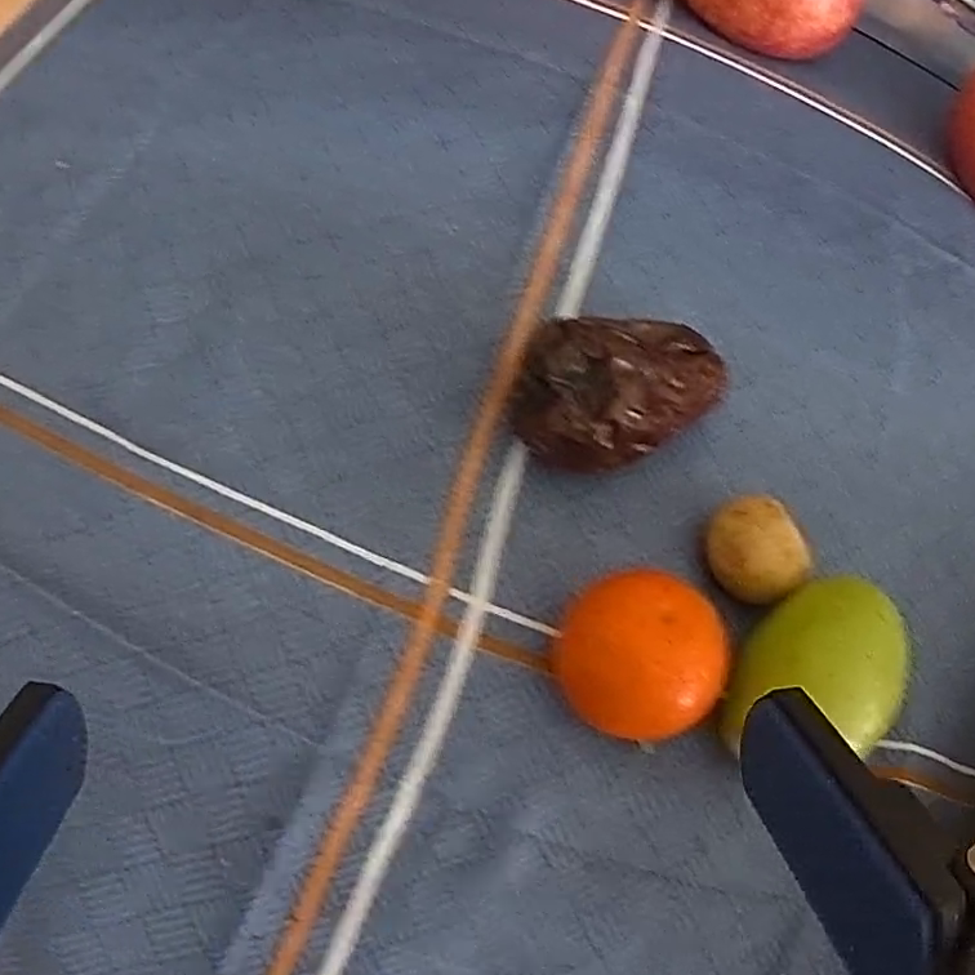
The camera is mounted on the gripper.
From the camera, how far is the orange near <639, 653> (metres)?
0.15 m

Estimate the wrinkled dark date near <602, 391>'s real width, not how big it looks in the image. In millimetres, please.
35 mm

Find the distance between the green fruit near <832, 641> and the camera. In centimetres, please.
15 cm

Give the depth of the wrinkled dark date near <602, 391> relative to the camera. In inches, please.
7 in

